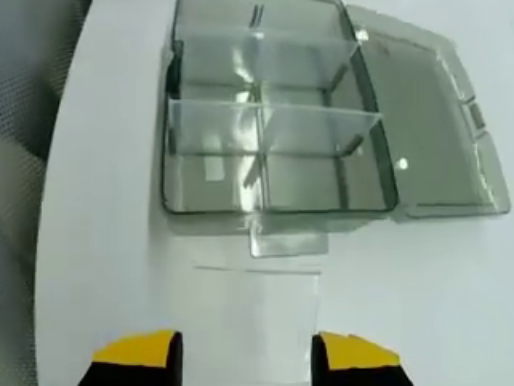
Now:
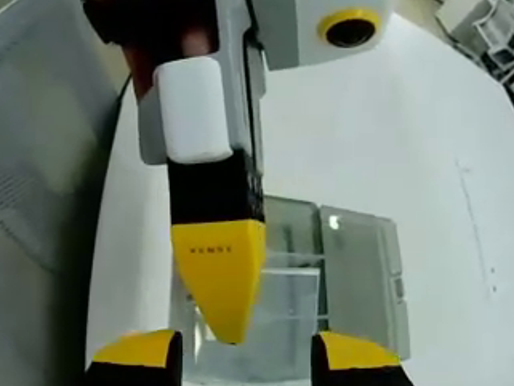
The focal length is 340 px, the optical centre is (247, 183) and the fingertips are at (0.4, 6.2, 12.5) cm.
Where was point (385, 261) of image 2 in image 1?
[449, 83]
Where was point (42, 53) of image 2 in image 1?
out of view
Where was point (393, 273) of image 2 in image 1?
[462, 99]
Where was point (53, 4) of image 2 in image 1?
out of view
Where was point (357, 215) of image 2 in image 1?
[398, 24]
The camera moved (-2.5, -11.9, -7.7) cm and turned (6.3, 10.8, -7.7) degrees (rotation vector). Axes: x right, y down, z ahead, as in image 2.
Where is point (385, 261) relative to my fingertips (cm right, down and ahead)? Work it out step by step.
In image 1: (449, 83)
Lens distortion: too large to triangulate
Depth by eye: about 34.4 cm
Right of the camera: about 15.0 cm
Down from the camera: about 8.6 cm
Offset = (right, down, depth) - fingertips = (15.0, 8.6, 34.4) - (0.4, 6.2, 12.5) = (14.6, 2.4, 21.9) cm
Between the fingers? no
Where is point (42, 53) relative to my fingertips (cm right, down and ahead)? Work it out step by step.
In image 1: out of view, so can't triangulate
Depth by eye: about 21.2 cm
Right of the camera: about -15.7 cm
Down from the camera: about -10.0 cm
Offset = (right, down, depth) - fingertips = (-15.7, -10.0, 21.2) - (0.4, 6.2, 12.5) = (-16.1, -16.2, 8.7) cm
Between the fingers? no
